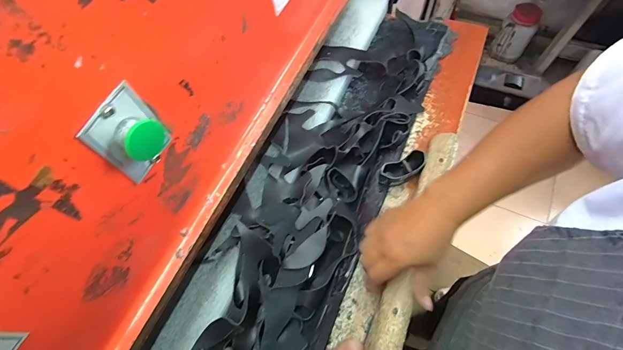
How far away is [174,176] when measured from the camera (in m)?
0.39

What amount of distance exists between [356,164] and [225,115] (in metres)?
0.22

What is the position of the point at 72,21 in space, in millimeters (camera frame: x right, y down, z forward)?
(-166, -107, 226)

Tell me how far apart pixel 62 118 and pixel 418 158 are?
44.6cm

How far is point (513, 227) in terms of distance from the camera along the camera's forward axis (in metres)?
1.47

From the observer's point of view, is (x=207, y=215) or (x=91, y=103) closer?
(x=91, y=103)

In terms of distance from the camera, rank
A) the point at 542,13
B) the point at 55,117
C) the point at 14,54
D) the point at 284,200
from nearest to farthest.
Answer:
1. the point at 14,54
2. the point at 55,117
3. the point at 284,200
4. the point at 542,13

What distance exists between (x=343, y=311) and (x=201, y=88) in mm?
343

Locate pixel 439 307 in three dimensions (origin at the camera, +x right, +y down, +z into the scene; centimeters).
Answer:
(45.0, 46.7, 114.4)

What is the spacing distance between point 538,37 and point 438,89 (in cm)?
173.2

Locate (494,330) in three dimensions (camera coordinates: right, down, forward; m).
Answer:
(0.143, 0.122, 0.254)

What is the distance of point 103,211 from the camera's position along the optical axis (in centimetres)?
30.6

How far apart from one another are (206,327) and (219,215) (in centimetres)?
14.7

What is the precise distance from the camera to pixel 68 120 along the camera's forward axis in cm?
24.9

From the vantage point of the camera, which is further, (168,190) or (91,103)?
(168,190)

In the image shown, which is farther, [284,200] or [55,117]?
[284,200]

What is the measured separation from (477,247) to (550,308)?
4.646 feet

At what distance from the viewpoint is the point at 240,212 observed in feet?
1.65

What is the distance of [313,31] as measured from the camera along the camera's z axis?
610 mm

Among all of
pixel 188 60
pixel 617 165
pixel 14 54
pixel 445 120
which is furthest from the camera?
pixel 445 120

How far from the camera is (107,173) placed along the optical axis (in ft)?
0.97

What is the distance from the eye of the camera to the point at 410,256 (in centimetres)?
37.1

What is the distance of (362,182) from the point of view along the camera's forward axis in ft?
1.67
